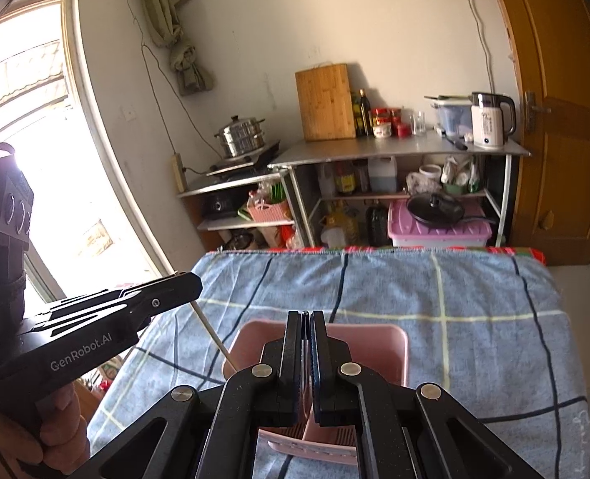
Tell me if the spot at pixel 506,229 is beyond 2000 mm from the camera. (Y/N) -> N
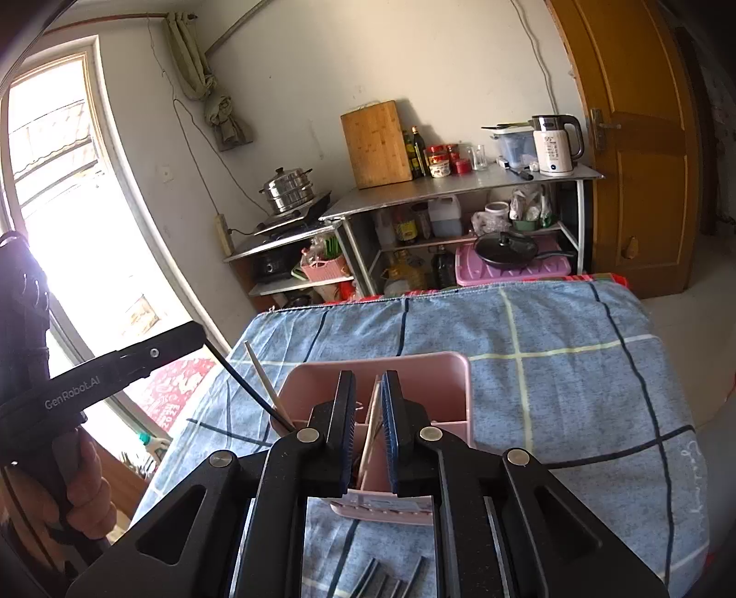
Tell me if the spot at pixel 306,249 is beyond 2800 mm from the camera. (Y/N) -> N
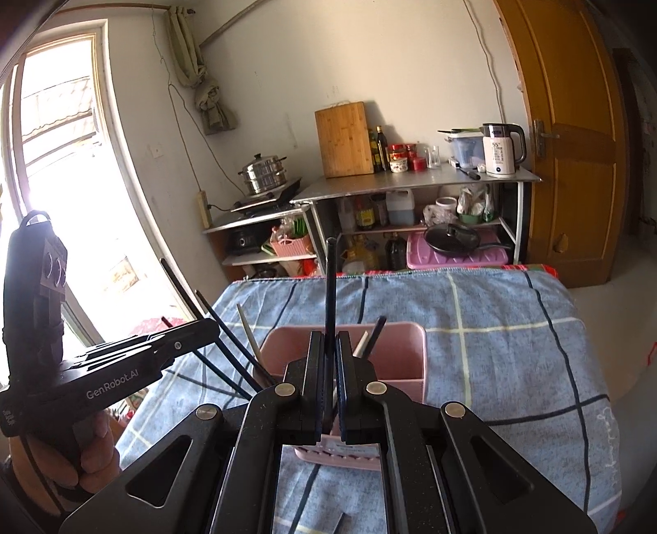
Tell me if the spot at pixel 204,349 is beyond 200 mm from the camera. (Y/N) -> Y
